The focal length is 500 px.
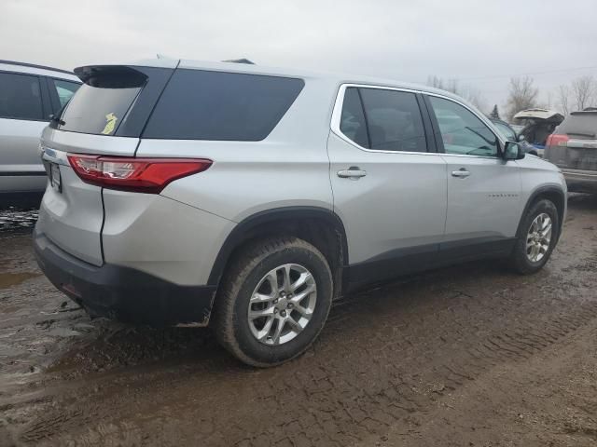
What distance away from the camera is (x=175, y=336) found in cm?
334

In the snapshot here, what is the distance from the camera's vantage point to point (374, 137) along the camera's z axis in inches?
135

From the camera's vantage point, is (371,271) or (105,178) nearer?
(105,178)

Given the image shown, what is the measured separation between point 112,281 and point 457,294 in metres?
3.04

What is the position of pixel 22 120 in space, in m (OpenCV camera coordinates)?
(-2.99, -1.12, 5.38)

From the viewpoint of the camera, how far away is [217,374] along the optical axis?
2.93 m

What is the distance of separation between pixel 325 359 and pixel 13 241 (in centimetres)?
408

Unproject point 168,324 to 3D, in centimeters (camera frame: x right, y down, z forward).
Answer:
(-70, 55, 268)

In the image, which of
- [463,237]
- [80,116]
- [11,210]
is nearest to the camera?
[80,116]

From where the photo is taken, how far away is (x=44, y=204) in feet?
10.2

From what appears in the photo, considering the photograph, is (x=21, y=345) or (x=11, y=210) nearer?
(x=21, y=345)

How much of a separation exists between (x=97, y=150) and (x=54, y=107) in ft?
12.5

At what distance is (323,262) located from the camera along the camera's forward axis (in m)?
3.08

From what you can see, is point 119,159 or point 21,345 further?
point 21,345

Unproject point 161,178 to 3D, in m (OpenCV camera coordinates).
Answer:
(-0.67, -0.22, 2.44)

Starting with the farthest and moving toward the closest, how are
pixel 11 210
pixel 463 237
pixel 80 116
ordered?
pixel 11 210, pixel 463 237, pixel 80 116

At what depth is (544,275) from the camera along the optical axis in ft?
16.6

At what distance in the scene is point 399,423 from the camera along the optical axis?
252cm

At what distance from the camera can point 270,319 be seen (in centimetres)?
294

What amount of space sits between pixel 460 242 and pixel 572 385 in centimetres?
143

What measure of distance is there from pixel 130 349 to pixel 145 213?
3.80ft

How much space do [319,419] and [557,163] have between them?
775 cm

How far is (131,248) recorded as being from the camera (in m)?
2.44
